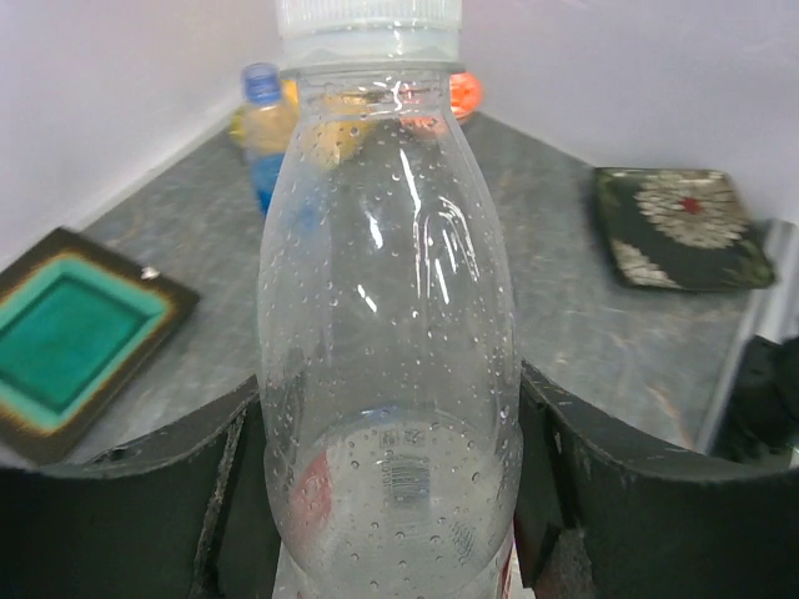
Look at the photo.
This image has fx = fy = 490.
To put the bottle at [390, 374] where the blue cap at [262, 75] is, should it go right or left in the photo?
Answer:
left
Quick check: is the blue cap at [262, 75] less than 6 centimeters wide? (yes/no)
Answer:
yes
To reach the bottle in this image, which way should the blue cap at [262, 75] go vertically?
Answer:
down
The bottle is fixed in place. Closer to the camera or farther from it: which way does the blue cap at [262, 75] have to go to reach it?
Answer:
closer
